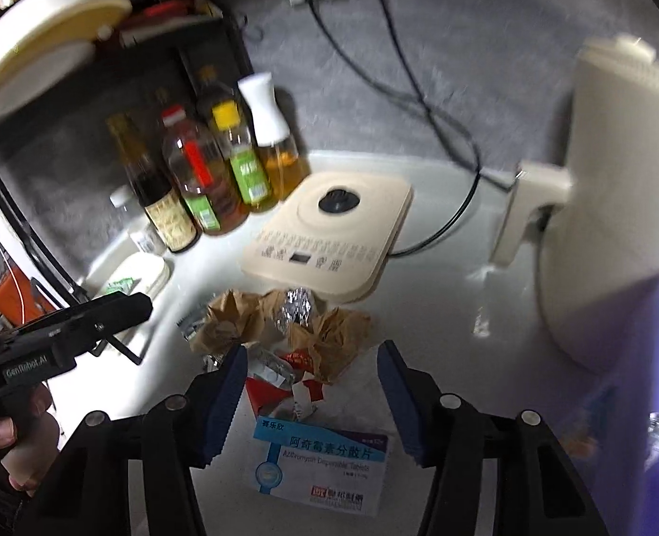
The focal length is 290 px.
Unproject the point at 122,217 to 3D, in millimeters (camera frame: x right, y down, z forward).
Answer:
(-359, -89, 409)

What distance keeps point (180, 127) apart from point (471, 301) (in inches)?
16.74

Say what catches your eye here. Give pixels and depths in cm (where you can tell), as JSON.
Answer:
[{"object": "pale bowl", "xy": [41, 26]}, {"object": "black shelf rack", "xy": [109, 57]}, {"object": "blue-and-white medicine box", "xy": [320, 467], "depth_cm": 17.2}]

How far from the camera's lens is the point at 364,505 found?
14.8cm

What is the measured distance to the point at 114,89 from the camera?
32.4 cm

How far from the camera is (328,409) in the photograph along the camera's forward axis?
222 millimetres

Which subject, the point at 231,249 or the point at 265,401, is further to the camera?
the point at 231,249

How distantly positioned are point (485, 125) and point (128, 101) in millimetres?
559

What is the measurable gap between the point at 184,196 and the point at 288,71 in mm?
251

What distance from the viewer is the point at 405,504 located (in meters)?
0.160

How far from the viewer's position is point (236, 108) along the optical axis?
1.167ft

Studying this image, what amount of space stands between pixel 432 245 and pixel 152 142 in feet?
1.372

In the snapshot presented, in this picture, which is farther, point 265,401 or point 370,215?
point 370,215

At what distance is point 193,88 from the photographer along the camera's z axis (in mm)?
444

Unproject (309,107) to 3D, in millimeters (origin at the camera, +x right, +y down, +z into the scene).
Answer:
(-28, -250, 407)

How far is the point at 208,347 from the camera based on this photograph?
0.792ft

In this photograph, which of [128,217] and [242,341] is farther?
[128,217]

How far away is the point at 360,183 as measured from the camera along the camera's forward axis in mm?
412
